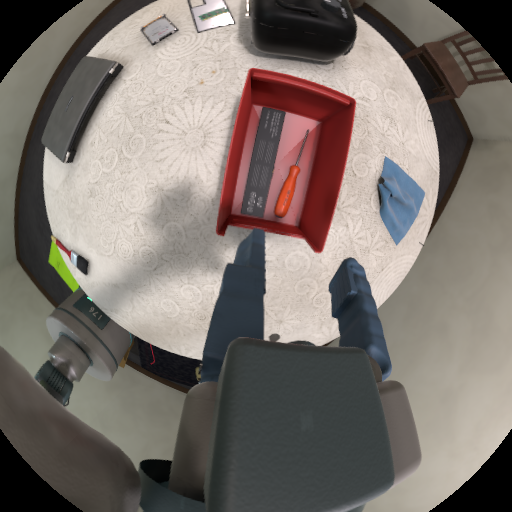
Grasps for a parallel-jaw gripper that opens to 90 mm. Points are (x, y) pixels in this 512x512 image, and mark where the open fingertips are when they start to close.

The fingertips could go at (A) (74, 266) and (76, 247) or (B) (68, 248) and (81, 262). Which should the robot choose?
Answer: A

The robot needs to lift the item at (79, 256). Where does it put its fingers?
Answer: [[74, 244], [75, 269]]

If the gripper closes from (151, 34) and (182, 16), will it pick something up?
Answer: No

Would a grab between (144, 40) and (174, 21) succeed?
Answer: Yes

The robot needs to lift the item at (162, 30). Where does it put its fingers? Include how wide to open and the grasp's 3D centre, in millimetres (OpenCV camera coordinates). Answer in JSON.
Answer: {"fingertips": [[142, 39], [174, 20]], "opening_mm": 90, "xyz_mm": [-232, -538, 147]}

